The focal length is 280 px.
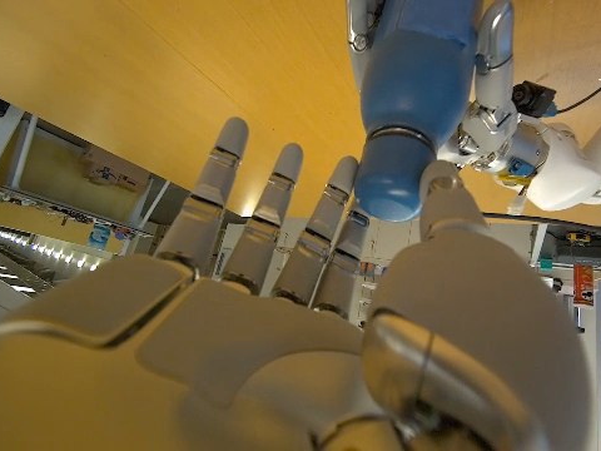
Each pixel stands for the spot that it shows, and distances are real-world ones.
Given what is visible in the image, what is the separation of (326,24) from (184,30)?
302 millimetres

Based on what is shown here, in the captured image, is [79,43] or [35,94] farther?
[35,94]

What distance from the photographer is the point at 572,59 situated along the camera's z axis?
1.413 feet

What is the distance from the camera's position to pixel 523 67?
1.537 ft

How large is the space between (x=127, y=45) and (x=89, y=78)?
27.9 cm

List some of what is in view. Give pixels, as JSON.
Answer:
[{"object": "cap", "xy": [395, 188]}]

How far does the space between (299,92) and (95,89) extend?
67.4 cm

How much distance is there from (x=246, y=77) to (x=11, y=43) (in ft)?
2.12

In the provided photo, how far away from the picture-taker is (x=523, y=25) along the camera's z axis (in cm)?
41.1

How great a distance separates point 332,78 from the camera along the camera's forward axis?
1.994ft

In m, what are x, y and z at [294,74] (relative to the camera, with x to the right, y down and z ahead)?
(-0.008, -0.310, 0.631)

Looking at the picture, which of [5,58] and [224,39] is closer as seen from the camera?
[224,39]

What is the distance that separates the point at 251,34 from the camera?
566mm

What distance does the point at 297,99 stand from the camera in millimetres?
710

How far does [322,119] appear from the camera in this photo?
75.2cm

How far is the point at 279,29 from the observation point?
53.6cm

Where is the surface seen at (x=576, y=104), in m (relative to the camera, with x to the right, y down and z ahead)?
(0.546, -0.221, 0.496)
